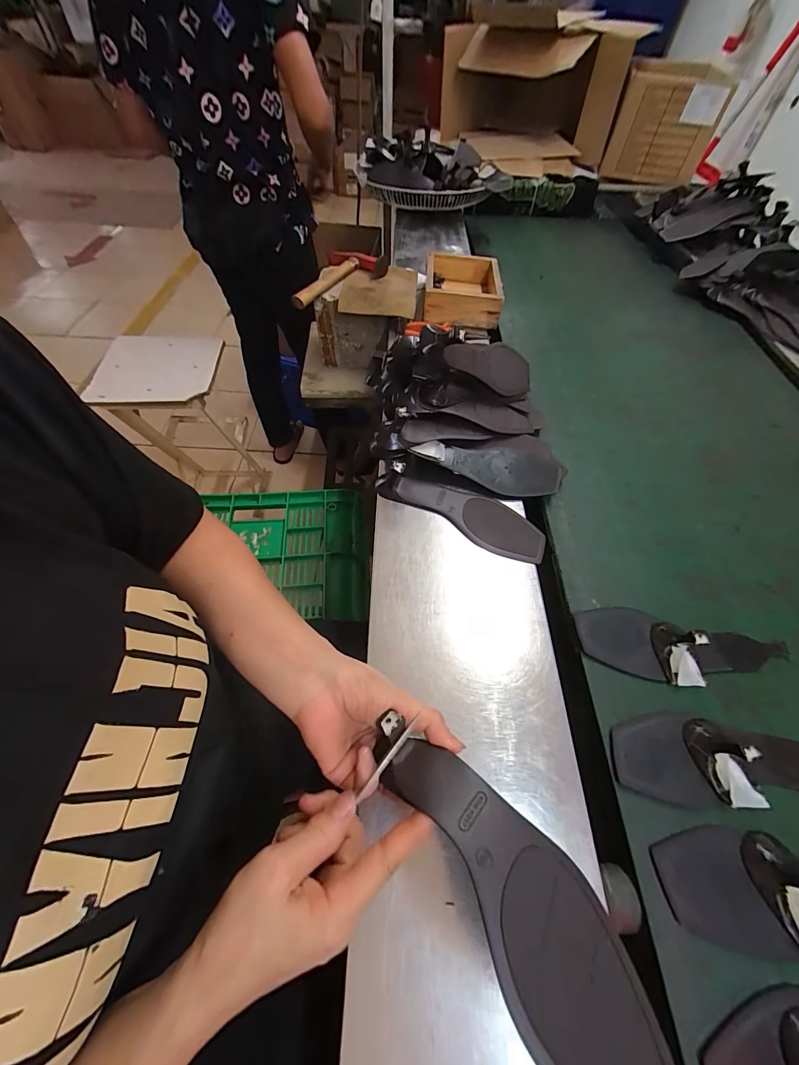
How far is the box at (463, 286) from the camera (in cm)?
77.5
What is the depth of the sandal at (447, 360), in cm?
54.5
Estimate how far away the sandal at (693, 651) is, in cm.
40.4
